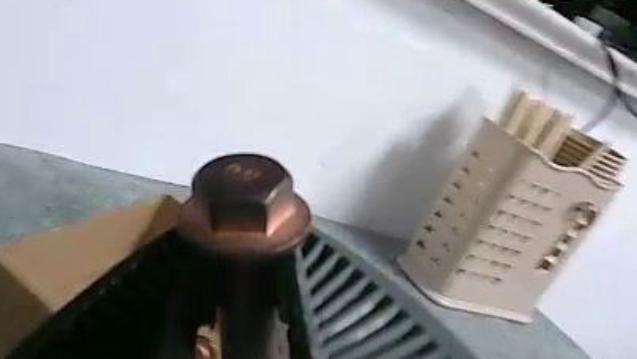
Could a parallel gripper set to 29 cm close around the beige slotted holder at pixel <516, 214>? Yes
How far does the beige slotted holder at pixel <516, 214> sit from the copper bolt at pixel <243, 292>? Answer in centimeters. Roughly 54.4 cm.
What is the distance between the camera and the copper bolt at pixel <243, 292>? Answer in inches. About 4.5 in from the camera.
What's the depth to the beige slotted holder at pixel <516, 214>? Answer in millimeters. That's 610 mm.
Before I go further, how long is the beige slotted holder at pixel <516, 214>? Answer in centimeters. Somewhere around 19.8 cm.
